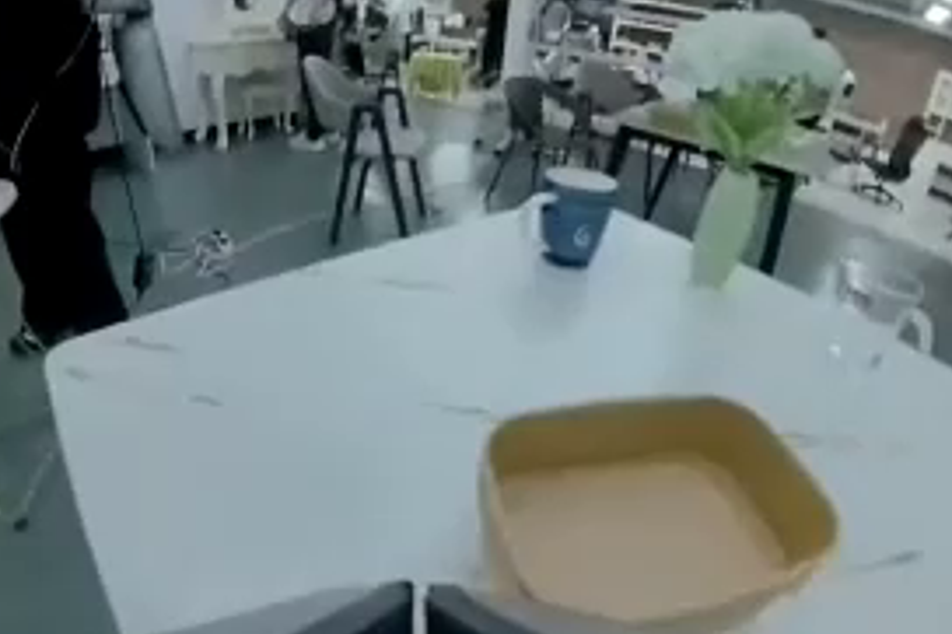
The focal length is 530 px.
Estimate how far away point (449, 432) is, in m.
0.34
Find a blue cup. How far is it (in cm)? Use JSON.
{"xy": [572, 218], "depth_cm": 51.2}
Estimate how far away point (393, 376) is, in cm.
38.9
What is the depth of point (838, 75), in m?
0.38
